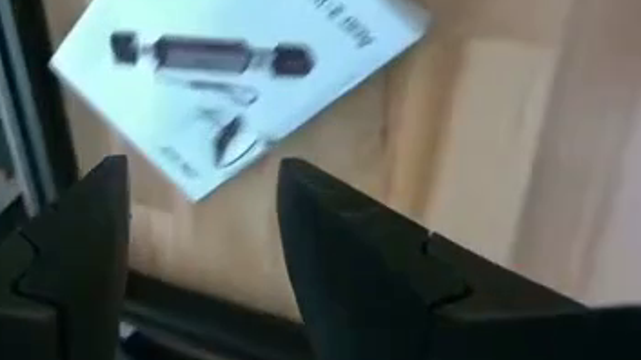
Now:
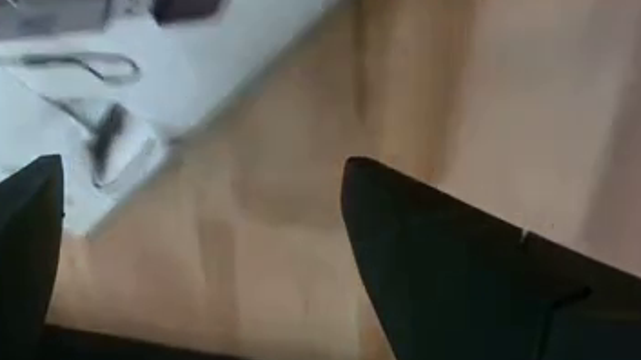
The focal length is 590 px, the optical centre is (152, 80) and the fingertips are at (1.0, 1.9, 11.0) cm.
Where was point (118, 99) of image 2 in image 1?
[241, 113]
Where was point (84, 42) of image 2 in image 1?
[229, 78]
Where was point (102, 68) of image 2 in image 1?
[237, 93]
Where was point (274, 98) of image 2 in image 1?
[332, 126]
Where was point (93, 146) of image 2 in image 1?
[218, 140]
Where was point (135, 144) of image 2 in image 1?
[245, 142]
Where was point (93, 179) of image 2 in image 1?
[214, 161]
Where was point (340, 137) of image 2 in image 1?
[370, 155]
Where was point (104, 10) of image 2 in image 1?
[246, 62]
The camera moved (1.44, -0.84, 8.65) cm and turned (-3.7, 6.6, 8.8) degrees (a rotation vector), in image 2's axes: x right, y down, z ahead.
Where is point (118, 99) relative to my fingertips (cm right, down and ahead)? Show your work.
Match in image 1: (241, 113)
Lens distortion: small
Corrected for the turn = (241, 113) rotated by (3.7, -6.6, -8.8) degrees = (174, 66)
Shift in x = 174 - 118 = 56 px
Pixels from centre = 174 - 152 = 22 px
Depth = (focal length · move right - pixels from centre · move ahead) / shift = (590 · 1.44 - 22 · 8.65) / 56 = (849.6 - 190.3) / 56 = 659.3 / 56 = 11.8 cm
Right of the camera = (x - centre x) · depth / focal length = (118 - 152) · 11.8 / 590 = -0.7 cm
Down from the camera = (y - centre y) · depth / focal length = (99 - 80) · 11.8 / 590 = 0.4 cm
From the fingertips = (right, down, depth) - fingertips = (-0.7, 0.4, 11.8) - (1.0, 1.9, 11.0) = (-1.7, -1.5, 0.8) cm
Would closing now pinch that exact spot? maybe
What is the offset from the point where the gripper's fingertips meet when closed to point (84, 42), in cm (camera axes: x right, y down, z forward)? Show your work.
Match in image 1: (229, 78)
Lens distortion: small
Corrected for the turn = (229, 78) rotated by (3.7, -6.6, -8.8) degrees = (157, 34)
Shift in x = 157 - 84 = 73 px
Pixels from centre = 157 - 152 = 5 px
Depth = (focal length · move right - pixels from centre · move ahead) / shift = (590 · 1.44 - 5 · 8.65) / 73 = (849.6 - 43.25) / 73 = 806.35 / 73 = 11.0 cm
Right of the camera = (x - centre x) · depth / focal length = (84 - 152) · 11.0 / 590 = -1.3 cm
Down from the camera = (y - centre y) · depth / focal length = (42 - 80) · 11.0 / 590 = -0.7 cm
From the fingertips = (right, down, depth) - fingertips = (-1.3, -0.7, 11.0) - (1.0, 1.9, 11.0) = (-2.3, -2.6, 0.0) cm
Would closing now pinch that exact spot? no
